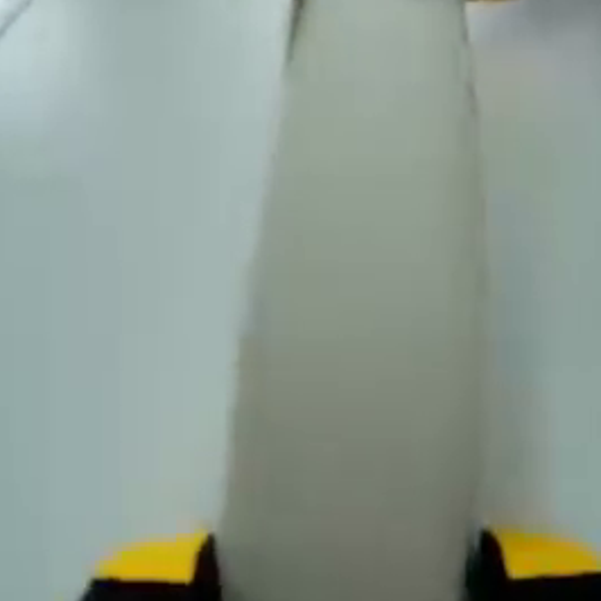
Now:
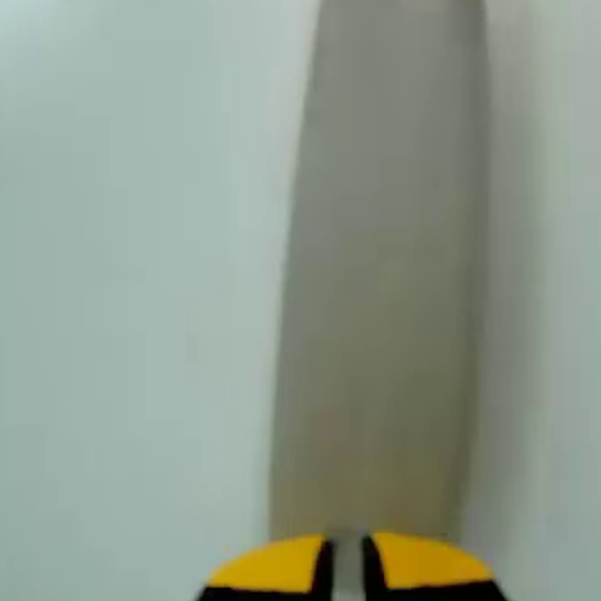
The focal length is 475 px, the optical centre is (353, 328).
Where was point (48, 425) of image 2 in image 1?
[10, 435]
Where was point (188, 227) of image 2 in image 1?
[189, 227]
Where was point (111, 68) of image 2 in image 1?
[123, 93]
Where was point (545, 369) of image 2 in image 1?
[568, 361]
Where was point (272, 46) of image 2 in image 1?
[280, 77]
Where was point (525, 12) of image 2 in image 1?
[509, 55]
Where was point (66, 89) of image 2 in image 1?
[77, 110]
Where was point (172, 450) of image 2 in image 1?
[151, 463]
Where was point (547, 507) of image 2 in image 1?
[591, 514]
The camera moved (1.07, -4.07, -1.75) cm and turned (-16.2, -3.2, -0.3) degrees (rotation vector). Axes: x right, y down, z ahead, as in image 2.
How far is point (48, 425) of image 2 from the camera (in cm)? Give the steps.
Same point in image 1: (10, 435)
Lens distortion: too large to triangulate
Estimated depth ≈ 15.7 cm
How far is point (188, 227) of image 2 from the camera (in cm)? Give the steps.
Same point in image 1: (189, 227)
Lens distortion: too large to triangulate
Estimated depth ≈ 15.8 cm
